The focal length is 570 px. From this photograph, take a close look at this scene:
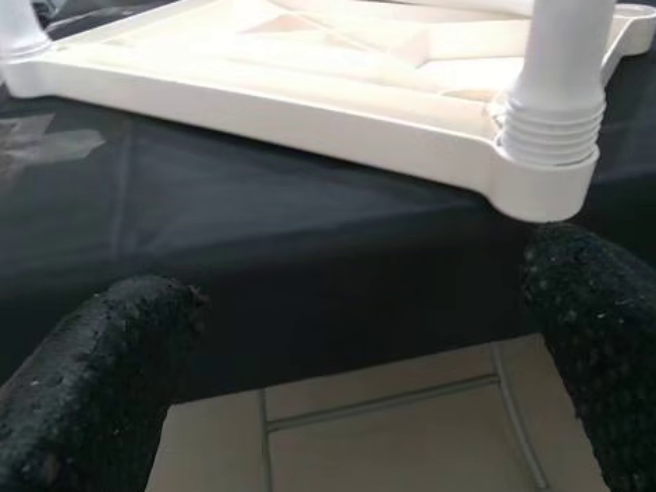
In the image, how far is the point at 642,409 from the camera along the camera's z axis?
69 millimetres

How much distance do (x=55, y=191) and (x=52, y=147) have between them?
7.8 cm

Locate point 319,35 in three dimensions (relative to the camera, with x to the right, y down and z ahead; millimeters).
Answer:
(-8, -199, 540)

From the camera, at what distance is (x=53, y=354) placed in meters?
0.068

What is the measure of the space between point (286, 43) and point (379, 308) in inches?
11.16

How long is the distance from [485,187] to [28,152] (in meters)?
0.339

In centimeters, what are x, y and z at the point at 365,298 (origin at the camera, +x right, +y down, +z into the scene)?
(2.3, 3.2, 35.0)

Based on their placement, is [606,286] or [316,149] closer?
[606,286]

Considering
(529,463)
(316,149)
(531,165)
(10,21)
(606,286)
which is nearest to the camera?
(606,286)

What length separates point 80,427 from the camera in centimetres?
6.2

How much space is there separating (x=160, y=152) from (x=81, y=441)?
1.259ft

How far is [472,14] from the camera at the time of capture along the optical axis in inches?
22.29

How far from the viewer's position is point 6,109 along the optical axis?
1.705 feet

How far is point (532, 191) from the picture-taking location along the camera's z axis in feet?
0.995

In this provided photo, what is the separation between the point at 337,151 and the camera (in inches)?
15.04

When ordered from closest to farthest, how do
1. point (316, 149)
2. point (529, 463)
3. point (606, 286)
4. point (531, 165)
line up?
point (606, 286) < point (531, 165) < point (316, 149) < point (529, 463)

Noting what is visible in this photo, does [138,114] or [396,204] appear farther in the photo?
[138,114]

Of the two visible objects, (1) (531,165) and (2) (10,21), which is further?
(2) (10,21)

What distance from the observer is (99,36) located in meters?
0.587

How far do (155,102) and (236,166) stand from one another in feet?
0.372

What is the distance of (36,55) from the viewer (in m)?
0.524

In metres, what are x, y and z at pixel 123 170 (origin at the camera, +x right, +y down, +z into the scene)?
(-0.145, -0.053, 0.403)

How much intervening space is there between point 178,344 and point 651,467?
68 mm
